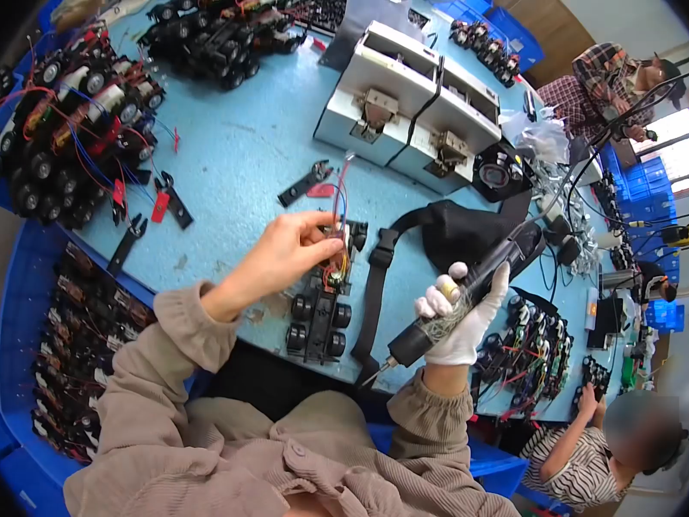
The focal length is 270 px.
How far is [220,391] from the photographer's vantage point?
0.349 metres

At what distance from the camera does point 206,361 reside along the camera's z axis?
0.226m

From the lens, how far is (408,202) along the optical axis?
0.421 meters

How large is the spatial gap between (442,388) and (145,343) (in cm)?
33.0

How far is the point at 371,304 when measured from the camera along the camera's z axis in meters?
0.355

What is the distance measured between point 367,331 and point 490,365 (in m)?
0.260

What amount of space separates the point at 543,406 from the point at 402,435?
49.0 cm

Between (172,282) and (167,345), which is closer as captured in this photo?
(167,345)

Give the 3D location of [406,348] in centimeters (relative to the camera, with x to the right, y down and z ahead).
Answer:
(6.3, 9.1, 25.3)

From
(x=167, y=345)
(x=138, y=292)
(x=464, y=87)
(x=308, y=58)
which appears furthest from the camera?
(x=308, y=58)

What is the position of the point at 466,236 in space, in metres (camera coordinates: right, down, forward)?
(0.179, -0.033, 0.363)

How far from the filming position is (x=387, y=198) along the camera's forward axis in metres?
0.409

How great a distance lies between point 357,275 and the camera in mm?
378

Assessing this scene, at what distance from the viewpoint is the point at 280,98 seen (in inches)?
14.81

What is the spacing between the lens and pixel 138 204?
278 mm

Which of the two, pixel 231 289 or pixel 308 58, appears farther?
pixel 308 58

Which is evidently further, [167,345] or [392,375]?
[392,375]

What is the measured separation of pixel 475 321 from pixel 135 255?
41.9 centimetres

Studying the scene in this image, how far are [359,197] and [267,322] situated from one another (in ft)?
0.731

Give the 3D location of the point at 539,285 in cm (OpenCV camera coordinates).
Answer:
(47.9, 6.5, 52.2)

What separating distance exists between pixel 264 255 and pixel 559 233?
2.116 feet

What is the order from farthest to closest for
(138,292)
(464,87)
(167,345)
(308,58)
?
(308,58) > (464,87) > (138,292) > (167,345)

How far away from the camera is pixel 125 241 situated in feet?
0.863
